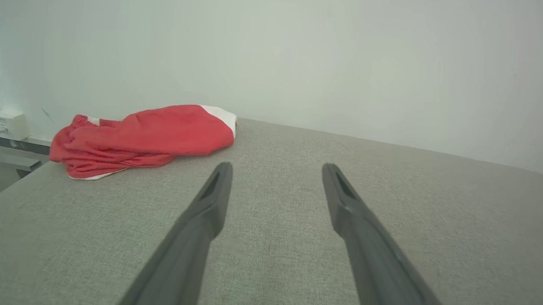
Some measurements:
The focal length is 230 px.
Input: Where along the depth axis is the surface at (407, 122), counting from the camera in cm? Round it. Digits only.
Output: 68
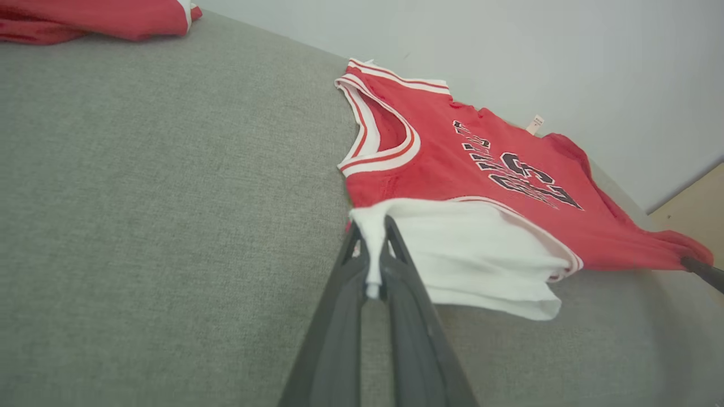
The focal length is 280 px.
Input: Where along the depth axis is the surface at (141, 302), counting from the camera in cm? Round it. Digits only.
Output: 13
